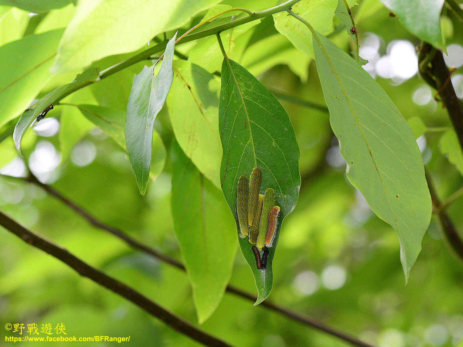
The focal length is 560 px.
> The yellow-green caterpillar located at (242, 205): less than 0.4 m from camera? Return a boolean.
True
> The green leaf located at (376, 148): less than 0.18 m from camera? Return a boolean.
False
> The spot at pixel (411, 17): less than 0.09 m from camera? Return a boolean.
False
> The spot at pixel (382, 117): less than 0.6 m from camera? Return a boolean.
True
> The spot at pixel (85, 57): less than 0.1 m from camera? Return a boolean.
False
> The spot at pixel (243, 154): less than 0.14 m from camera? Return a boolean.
False
